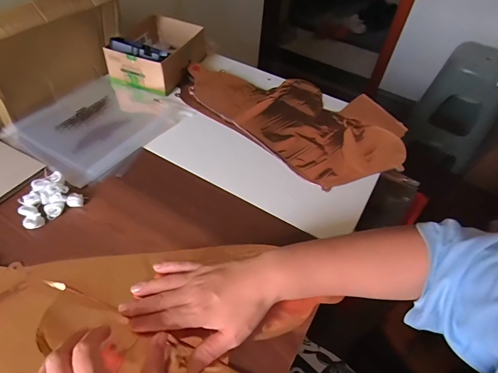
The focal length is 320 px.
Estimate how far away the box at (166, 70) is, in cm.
66.9
